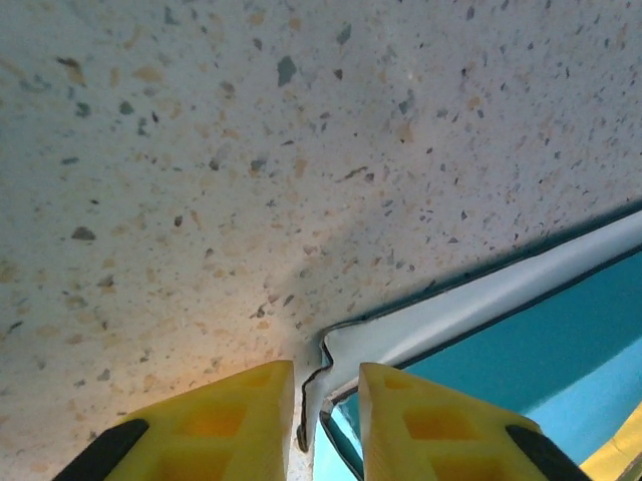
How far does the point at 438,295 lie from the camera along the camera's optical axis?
0.111 meters

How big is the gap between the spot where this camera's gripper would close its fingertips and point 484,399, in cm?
4.8

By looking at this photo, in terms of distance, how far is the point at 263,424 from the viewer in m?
0.063

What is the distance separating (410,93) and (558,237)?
9.6 cm

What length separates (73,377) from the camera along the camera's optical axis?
0.223 ft

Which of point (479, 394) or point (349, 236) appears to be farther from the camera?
point (479, 394)

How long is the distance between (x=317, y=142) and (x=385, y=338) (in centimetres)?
5.9

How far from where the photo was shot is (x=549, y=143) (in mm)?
109

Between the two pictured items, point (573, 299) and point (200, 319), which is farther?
point (573, 299)

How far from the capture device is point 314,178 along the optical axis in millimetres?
74

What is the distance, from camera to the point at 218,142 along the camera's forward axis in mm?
62

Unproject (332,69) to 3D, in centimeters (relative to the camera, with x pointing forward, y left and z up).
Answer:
(6.6, -0.2, 2.9)

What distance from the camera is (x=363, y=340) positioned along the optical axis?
102mm

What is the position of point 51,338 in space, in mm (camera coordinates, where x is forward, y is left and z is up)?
(63, 44, -16)

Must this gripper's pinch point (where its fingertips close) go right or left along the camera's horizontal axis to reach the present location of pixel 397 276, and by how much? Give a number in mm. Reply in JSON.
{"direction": "right", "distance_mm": 19}

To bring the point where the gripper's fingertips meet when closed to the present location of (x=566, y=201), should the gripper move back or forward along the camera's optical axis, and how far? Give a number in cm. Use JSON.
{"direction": "forward", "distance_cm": 3.6}

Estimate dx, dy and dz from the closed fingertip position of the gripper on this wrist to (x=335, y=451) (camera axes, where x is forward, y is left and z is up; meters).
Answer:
(0.017, -0.003, -0.026)

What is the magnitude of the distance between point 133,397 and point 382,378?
0.050 meters

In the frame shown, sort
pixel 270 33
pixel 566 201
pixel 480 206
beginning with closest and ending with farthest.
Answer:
pixel 270 33
pixel 480 206
pixel 566 201

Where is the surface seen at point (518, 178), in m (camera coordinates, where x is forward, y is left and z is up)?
(0.109, -0.055, 0.017)

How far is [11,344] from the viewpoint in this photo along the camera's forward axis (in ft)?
0.197

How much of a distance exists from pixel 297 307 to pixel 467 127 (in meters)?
0.056

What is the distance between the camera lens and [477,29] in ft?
0.255

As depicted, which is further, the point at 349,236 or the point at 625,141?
the point at 625,141

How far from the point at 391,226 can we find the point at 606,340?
3.79 inches

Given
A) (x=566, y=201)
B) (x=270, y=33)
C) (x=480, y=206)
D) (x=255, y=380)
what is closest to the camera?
(x=270, y=33)

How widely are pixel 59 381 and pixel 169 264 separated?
28 millimetres
